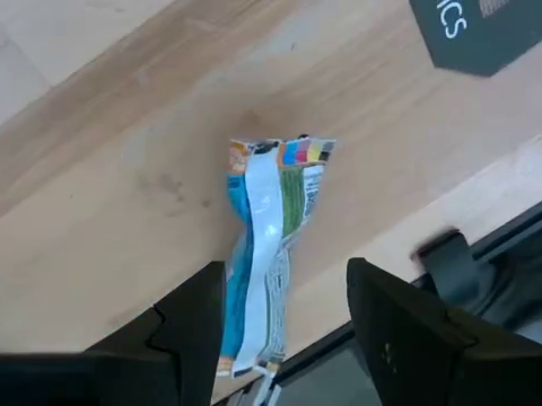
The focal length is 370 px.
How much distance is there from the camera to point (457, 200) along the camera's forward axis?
0.208m

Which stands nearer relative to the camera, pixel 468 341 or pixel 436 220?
pixel 468 341

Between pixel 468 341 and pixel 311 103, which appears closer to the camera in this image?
pixel 468 341

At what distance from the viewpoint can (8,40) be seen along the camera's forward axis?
0.386 feet

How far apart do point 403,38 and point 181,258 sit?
0.140m

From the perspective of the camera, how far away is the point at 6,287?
156 millimetres

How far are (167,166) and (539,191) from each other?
0.213 metres

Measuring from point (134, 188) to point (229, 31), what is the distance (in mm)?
75

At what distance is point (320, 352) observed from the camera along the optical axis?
0.239 metres

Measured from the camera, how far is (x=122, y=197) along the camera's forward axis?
154 millimetres

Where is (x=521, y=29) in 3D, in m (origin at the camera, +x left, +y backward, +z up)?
(-0.112, -0.170, 0.078)

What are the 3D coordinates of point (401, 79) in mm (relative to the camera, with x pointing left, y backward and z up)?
(-58, -166, 55)

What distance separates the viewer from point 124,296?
17.6cm

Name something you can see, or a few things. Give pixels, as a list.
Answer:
- lone granola bar (270, 244)

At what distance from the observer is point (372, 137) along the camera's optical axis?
175mm

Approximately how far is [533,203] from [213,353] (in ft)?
0.731

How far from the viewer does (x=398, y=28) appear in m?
0.154

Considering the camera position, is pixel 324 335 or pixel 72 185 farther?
pixel 324 335
